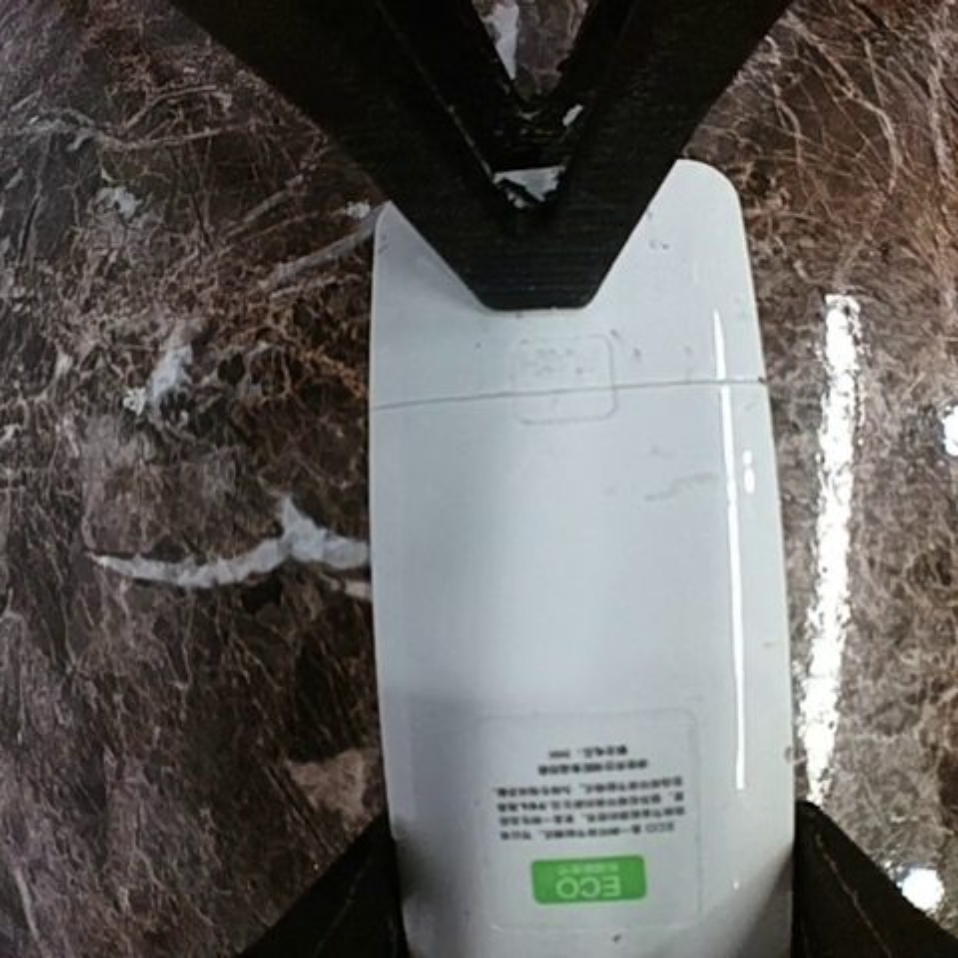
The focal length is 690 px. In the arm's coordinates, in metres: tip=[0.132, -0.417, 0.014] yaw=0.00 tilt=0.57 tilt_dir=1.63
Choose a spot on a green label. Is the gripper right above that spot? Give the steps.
Green label: pixel (579, 879)
Going straight down, the gripper lands at: (598, 844)
Gap right in the image ≈ -0.002 m
Gap up in the image ≈ 0.000 m
Image right, in the arm's axes = (cos(yaw), sin(yaw)) = (cos(0.00), sin(0.00)) = (1.000, 0.000)
Image up, in the arm's axes = (-sin(yaw), cos(yaw)) = (0.000, 1.000)
Move = gap right * image right + gap up * image up = -0.002 * (1.000, 0.000) + 0.000 * (0.000, 1.000) = (-0.002, 0.000) m
New position = tip + move = (0.132, -0.417) + (-0.002, 0.000) = (0.130, -0.417) m
Distance to move = sqrt((-0.002)^2 + 0.000^2) = 0.002 m
Lined up (within 0.02 m)? 0.002 < 0.02, so yes
